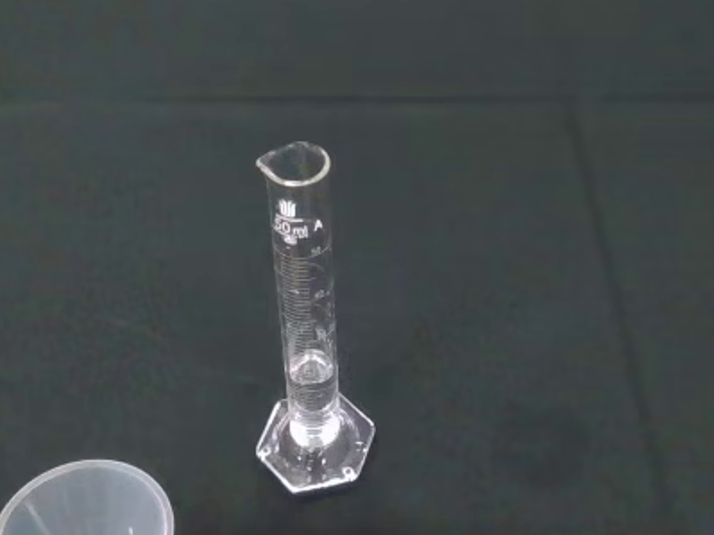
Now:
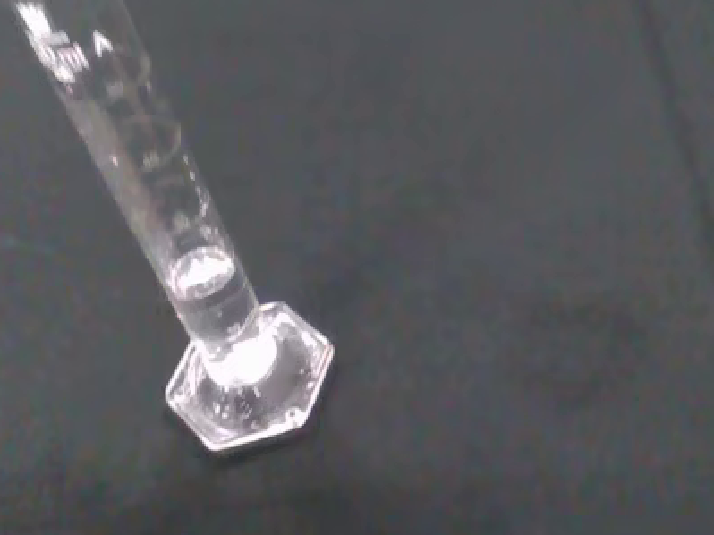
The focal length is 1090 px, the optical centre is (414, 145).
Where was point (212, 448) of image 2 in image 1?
[292, 490]
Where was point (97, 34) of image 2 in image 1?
[318, 220]
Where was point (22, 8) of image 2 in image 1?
[282, 202]
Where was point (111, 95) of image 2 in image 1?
[312, 254]
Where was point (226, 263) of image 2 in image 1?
[329, 362]
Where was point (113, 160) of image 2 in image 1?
[295, 291]
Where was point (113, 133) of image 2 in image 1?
[303, 276]
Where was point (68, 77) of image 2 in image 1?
[292, 241]
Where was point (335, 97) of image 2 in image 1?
[365, 237]
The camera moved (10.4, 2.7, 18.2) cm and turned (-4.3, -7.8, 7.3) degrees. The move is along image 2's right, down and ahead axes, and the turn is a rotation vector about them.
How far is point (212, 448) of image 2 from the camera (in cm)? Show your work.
Same point in image 1: (292, 490)
Lens distortion: small
Corrected for the turn = (292, 490) rotated by (4.3, 7.8, -7.3) degrees = (480, 404)
Parallax in x = 480 - 212 = 268 px
Pixels from centre = 480 - 414 = 66 px
Depth = (focal length × move right - pixels from centre × move ahead) / parallax = (1090 × 10.4 - 66 × 18.2) / 268 = (11336 - 1201.2) / 268 = 10134.8 / 268 = 37.8 cm
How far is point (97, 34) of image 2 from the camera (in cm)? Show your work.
Same point in image 1: (318, 220)
Lens distortion: small
Corrected for the turn = (318, 220) rotated by (4.3, 7.8, -7.3) degrees = (471, 140)
Parallax in x = 471 - 97 = 374 px
Pixels from centre = 471 - 414 = 57 px
Depth = (focal length × move right - pixels from centre × move ahead) / parallax = (1090 × 10.4 - 57 × 18.2) / 374 = (11336 - 1037.4) / 374 = 10298.6 / 374 = 27.5 cm
